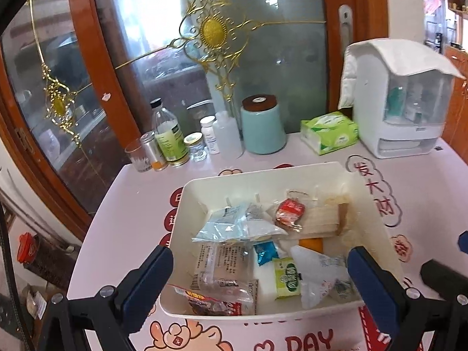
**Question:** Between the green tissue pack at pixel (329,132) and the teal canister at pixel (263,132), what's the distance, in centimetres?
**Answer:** About 16.4 cm.

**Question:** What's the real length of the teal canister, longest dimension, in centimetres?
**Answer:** Roughly 15.6 cm.

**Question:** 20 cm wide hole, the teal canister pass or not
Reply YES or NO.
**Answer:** YES

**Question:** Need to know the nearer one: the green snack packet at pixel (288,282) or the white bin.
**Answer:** The green snack packet, I think.

